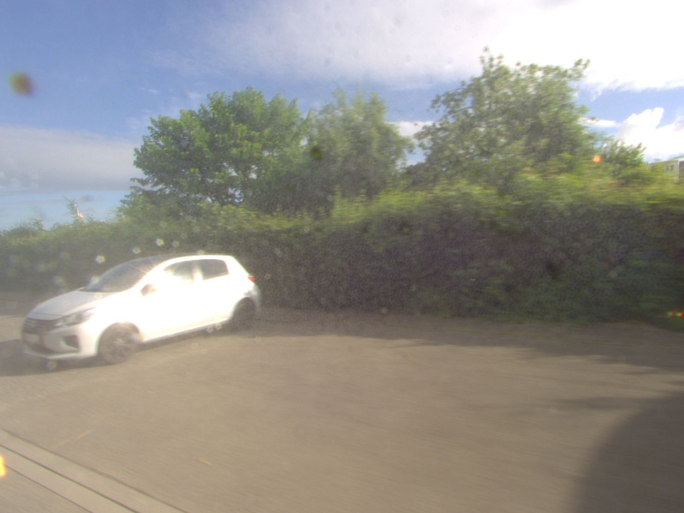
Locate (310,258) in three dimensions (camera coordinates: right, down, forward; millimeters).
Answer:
(-721, 45, 10574)

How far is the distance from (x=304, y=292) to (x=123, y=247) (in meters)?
8.29

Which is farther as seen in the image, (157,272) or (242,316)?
(242,316)

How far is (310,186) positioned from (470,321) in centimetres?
1010

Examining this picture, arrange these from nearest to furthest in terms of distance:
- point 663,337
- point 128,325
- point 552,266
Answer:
point 663,337
point 128,325
point 552,266

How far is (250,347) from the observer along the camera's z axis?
709 cm

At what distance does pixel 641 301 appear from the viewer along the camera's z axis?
7028mm

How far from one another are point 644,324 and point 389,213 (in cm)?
520

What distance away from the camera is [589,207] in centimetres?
763

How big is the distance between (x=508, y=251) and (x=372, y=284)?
2.84m

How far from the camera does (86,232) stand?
57.3 feet

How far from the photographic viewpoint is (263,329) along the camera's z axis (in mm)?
8879

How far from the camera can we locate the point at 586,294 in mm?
7474

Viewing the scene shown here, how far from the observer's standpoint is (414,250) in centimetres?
907

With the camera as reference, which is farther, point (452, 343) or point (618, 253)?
point (618, 253)

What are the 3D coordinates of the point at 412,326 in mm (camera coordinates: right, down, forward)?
(1246, 1187, 7977)

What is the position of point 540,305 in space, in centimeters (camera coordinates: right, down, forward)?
(345, 82, 773)

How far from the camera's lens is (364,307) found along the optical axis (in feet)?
31.4

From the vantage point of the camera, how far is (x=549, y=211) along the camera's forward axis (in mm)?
7539

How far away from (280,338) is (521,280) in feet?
14.5

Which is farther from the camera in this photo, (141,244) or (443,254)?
(141,244)

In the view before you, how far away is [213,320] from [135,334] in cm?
141

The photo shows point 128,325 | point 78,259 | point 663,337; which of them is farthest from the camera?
point 78,259
